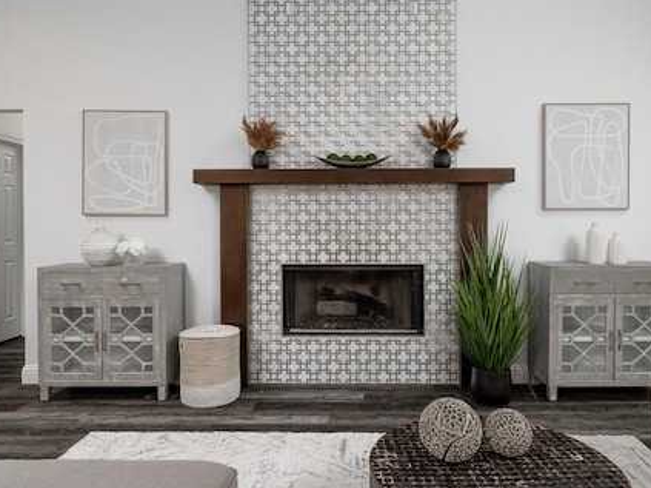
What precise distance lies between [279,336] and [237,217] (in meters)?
0.90

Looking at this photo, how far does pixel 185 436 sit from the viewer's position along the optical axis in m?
2.80

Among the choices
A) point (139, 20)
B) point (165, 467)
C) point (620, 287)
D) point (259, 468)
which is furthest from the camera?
point (139, 20)

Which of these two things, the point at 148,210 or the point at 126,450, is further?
the point at 148,210

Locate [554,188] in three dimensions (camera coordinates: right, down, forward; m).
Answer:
(1.67, -0.40, 3.65)

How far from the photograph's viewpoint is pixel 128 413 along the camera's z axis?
127 inches

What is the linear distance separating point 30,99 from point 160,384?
231 cm

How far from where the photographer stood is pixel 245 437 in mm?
2765

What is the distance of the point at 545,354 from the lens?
333 cm

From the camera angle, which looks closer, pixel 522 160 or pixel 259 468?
pixel 259 468

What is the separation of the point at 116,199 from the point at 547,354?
10.6 ft

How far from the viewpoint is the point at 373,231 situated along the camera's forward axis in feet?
12.1

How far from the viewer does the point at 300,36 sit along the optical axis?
12.2 ft

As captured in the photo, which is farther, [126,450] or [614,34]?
[614,34]

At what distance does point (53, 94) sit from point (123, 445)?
2.62m

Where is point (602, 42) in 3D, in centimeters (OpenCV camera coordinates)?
(201, -146, 362)

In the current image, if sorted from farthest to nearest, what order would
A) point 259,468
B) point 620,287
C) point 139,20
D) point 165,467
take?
point 139,20, point 620,287, point 259,468, point 165,467

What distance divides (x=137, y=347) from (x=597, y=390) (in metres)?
3.12

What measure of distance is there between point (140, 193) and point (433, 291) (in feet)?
7.41

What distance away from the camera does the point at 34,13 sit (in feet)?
12.6

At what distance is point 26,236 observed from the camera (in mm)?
3890

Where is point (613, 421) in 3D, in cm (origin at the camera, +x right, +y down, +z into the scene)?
(168, 103, 292)

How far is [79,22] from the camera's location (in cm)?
383
